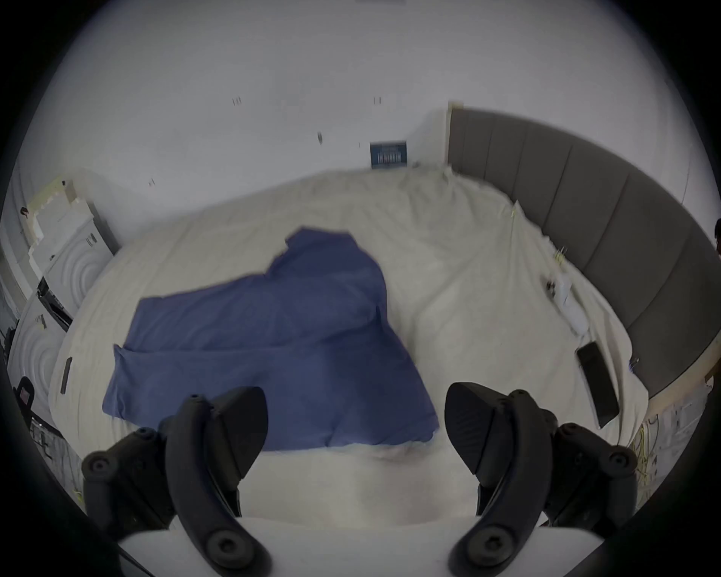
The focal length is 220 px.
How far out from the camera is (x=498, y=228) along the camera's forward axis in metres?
0.440

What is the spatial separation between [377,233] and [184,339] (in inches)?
18.44

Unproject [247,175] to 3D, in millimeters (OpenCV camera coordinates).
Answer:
(-546, -547, 860)

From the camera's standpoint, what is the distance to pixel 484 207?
507mm

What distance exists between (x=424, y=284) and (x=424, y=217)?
22.4cm

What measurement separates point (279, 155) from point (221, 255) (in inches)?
24.38

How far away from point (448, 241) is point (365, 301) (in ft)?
0.759

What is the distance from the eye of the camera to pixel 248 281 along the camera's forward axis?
40.7 cm

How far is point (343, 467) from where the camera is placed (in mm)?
193

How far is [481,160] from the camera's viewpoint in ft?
1.935

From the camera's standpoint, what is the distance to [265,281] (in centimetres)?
39.8

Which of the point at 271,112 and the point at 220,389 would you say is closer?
the point at 220,389

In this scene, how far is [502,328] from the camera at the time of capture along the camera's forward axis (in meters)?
0.286

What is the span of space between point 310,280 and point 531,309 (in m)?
0.401

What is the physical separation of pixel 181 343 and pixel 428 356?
441 millimetres

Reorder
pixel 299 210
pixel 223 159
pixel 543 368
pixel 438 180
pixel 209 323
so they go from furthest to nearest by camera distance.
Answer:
pixel 223 159 > pixel 438 180 > pixel 299 210 > pixel 209 323 > pixel 543 368

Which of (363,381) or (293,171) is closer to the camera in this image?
(363,381)

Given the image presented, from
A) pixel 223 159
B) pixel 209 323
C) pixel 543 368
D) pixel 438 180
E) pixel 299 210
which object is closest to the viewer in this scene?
pixel 543 368

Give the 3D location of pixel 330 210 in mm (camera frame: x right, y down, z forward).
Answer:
(-85, -218, 577)

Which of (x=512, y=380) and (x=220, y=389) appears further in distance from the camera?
(x=220, y=389)

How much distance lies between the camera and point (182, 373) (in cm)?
27.3

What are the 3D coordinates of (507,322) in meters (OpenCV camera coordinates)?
(0.235, 0.055, 0.290)

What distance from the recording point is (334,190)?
2.258ft
